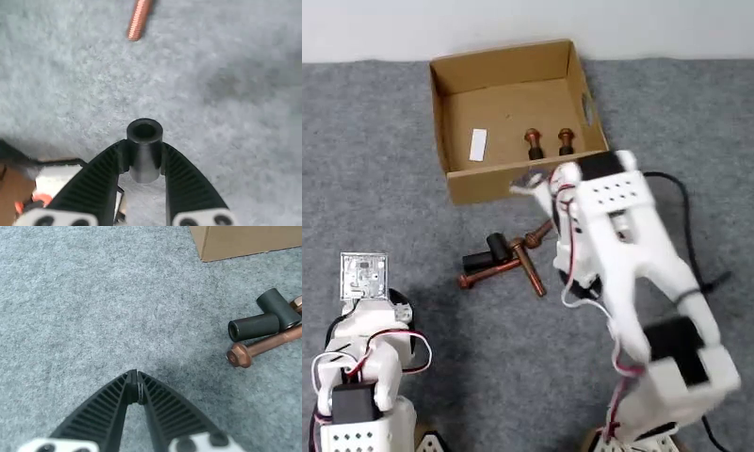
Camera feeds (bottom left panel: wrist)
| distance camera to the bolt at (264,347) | 17 cm |
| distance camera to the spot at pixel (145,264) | 22 cm |
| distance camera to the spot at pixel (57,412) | 16 cm |
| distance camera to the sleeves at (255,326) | 17 cm |
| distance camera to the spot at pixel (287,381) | 17 cm |
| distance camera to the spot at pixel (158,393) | 11 cm |
